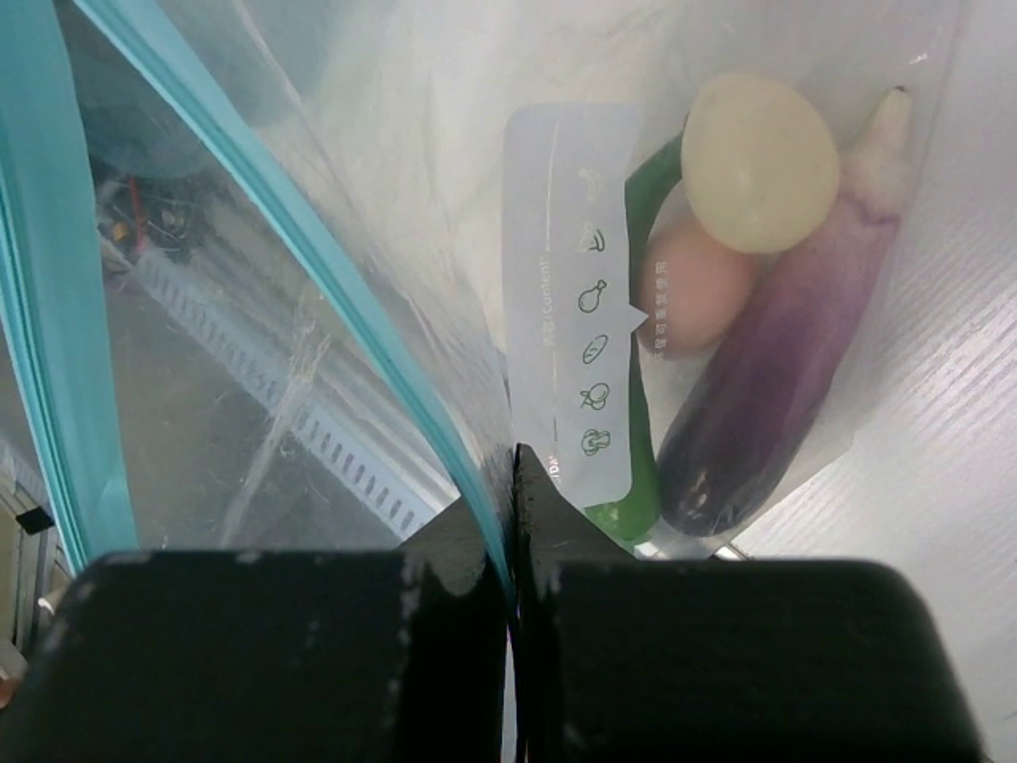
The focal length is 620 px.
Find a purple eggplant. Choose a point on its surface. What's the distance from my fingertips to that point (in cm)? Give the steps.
Where the fingertips would meet: pixel (510, 456), depth ≈ 14.9 cm
Purple eggplant: pixel (736, 436), depth ≈ 26.3 cm
Ahead = object depth - fingertip depth = 26.3 - 14.9 = 11.4 cm
Right of the fingertips ≈ 9.5 cm
Down from the fingertips ≈ 0.5 cm
Distance = sqrt(ahead^2 + right^2 + down^2) = sqrt(11.4^2 + 9.5^2 + 0.5^2) = 14.8 cm
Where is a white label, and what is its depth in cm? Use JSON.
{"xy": [588, 361], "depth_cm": 18.6}
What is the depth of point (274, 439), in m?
0.437
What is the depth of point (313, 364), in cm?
39.4
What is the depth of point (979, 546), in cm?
24.5
